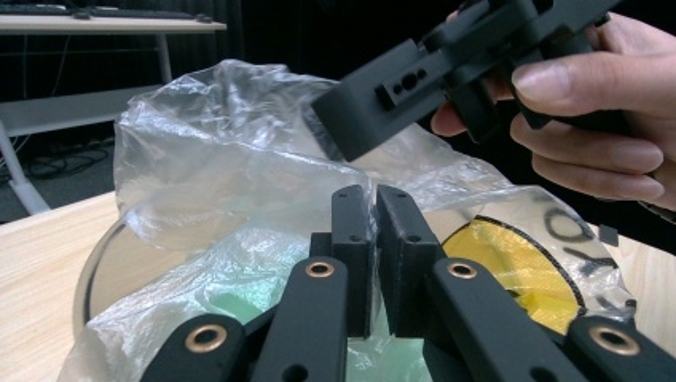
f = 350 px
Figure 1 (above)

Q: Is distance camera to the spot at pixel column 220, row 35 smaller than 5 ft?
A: No
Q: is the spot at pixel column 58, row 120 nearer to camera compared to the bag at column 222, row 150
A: No
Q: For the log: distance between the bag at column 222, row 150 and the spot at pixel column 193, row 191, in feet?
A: 0.1 ft
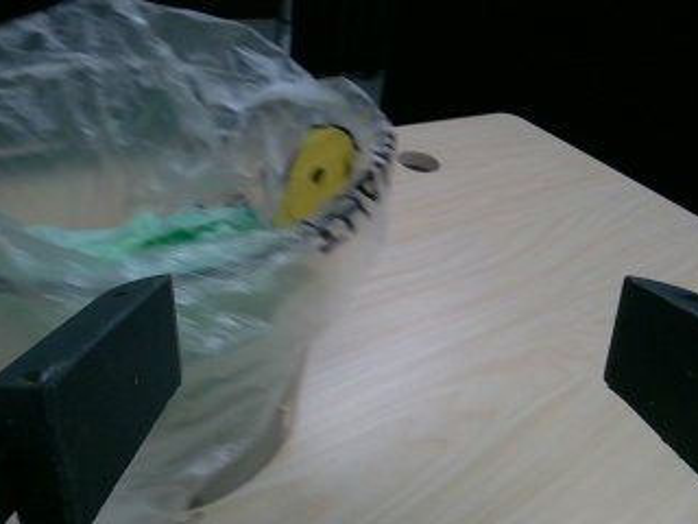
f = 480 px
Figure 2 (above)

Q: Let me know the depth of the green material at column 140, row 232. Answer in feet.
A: 0.7 ft
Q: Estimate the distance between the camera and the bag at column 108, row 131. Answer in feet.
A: 0.7 ft
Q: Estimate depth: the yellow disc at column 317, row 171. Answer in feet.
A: 0.7 ft
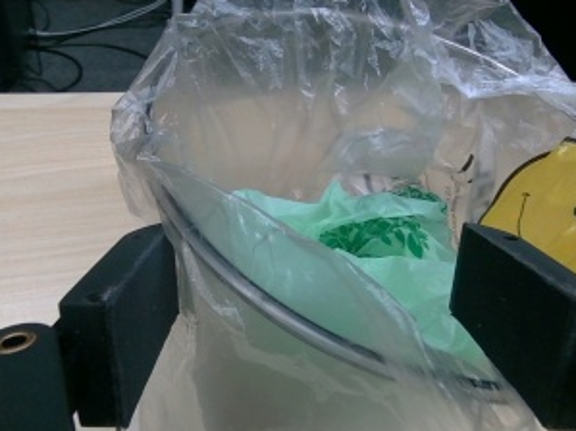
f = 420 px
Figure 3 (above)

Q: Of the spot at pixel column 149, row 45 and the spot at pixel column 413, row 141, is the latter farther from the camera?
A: No
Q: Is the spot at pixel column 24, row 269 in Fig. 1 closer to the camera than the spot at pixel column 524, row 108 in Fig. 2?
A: Yes
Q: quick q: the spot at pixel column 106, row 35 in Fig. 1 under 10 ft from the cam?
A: Yes
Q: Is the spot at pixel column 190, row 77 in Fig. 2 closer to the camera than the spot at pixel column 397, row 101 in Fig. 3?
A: No
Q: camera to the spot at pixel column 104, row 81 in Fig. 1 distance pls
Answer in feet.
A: 6.4 ft
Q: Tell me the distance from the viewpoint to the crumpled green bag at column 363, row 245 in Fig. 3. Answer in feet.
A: 0.6 ft
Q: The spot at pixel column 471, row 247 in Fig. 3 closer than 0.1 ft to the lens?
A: No
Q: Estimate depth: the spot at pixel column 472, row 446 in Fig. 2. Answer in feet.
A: 0.9 ft
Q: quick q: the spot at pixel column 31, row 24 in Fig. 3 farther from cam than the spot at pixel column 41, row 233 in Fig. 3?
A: Yes
